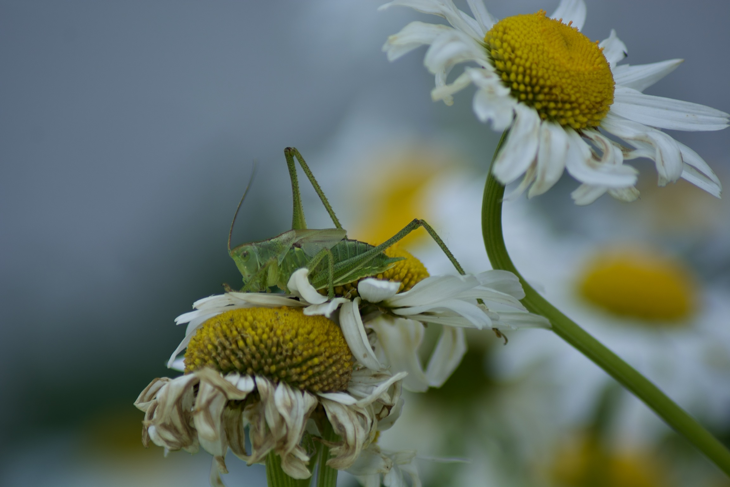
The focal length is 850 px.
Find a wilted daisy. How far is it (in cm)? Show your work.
Position in the image: (419, 307)
Opposite edges: (290, 287), (544, 317)
Size in pixels = √((544 − 290)² + (317 − 287)²) = 256 px
True size ≈ 2.7 cm
Depth = focal length × true size / size in pixels = 850 × 2.7 / 256 = 9.0 cm
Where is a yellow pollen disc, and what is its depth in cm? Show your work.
Position in the image: (274, 348)
Opposite edges: (192, 338), (351, 357)
Size in pixels = √((351 − 192)² + (357 − 338)²) = 160 px
True size ≈ 1.6 cm
Depth = focal length × true size / size in pixels = 850 × 1.6 / 160 = 8.5 cm
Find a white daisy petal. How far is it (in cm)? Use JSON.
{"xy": [447, 306], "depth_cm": 8.4}
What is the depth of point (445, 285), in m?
0.084
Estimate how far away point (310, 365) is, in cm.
8.2
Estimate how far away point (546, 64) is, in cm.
8.5
